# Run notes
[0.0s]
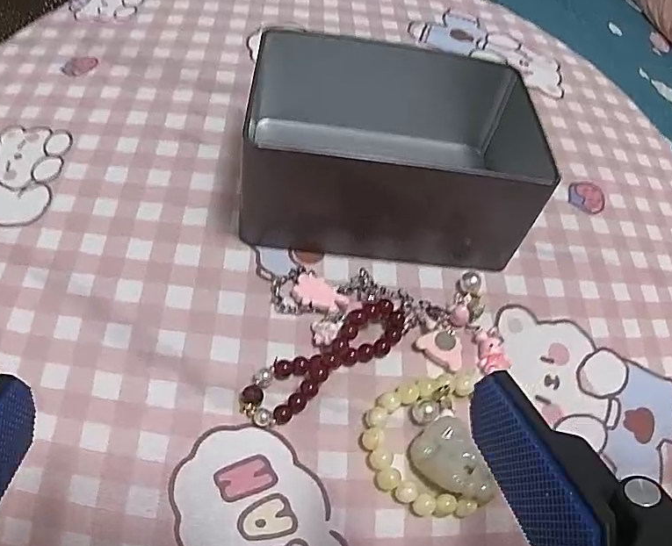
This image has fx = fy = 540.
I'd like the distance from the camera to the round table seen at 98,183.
10.8 inches
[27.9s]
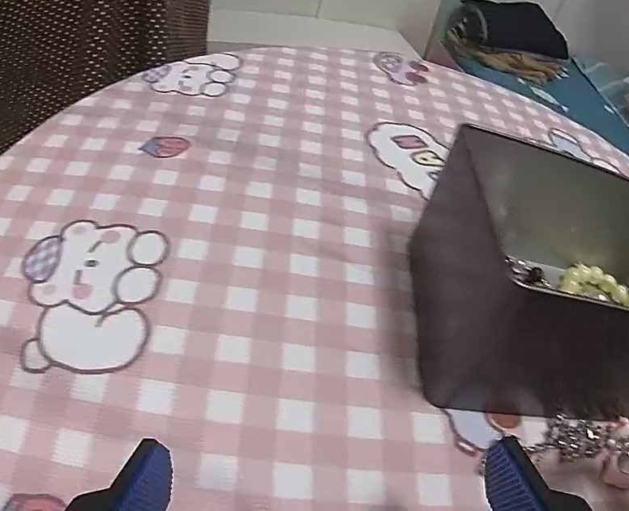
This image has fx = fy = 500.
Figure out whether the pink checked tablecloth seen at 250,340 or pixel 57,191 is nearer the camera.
the pink checked tablecloth seen at 250,340
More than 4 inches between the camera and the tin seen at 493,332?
yes
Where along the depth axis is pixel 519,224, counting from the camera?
9.2 inches
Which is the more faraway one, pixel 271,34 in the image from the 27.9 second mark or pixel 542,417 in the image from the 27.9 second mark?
pixel 271,34 in the image from the 27.9 second mark
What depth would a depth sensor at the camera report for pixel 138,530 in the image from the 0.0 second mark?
7.2 inches
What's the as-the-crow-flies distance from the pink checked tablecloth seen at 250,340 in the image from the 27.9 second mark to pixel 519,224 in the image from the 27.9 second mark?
5.6 inches
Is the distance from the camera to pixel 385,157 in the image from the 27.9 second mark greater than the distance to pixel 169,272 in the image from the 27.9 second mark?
yes
